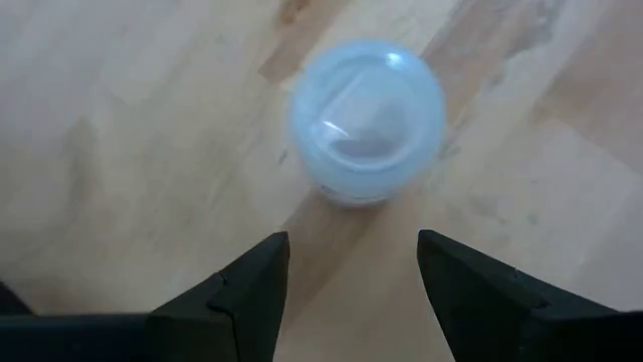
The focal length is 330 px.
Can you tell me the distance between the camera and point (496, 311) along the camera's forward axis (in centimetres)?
6.6

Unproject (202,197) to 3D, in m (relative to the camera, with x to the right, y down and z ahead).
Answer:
(-0.049, 0.005, 0.130)

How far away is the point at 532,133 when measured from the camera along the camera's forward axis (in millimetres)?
121

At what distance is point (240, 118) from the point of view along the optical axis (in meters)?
0.132

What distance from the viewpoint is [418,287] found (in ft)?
0.393

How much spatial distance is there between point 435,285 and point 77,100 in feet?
0.524

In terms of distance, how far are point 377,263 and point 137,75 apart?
126mm

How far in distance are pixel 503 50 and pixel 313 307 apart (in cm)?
12.2

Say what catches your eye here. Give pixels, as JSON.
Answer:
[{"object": "small white bottle", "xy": [367, 120]}]

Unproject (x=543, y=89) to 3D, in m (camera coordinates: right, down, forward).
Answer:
(0.083, -0.036, 0.122)

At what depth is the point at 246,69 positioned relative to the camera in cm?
13.3

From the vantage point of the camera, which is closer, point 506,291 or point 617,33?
point 506,291

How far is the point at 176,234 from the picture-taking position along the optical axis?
0.426 feet

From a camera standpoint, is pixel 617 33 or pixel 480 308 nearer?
pixel 480 308

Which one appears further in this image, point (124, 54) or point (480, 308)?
point (124, 54)

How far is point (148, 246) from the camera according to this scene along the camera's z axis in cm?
13.0

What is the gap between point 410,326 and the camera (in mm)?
119

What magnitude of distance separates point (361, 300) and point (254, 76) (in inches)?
3.84
